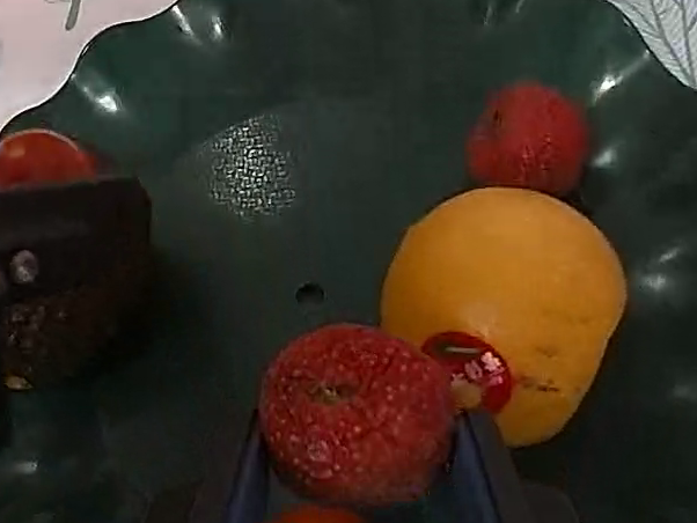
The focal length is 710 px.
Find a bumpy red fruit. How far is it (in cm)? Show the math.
Location: (527, 140)
Edges: (470, 129), (589, 146)
Apparent size = √((589 - 470)² + (146 - 129)²) = 120 px
Physical size ≈ 3.2 cm
Distance = focal length × physical size / apparent size = 710 × 3.2 / 120 = 18.9 cm
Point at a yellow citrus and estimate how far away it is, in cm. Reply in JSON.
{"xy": [501, 306], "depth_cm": 13.3}
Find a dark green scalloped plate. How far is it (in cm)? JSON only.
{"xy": [310, 97], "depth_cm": 22.3}
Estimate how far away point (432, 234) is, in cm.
14.8
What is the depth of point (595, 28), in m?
0.194
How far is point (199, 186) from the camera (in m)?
0.217
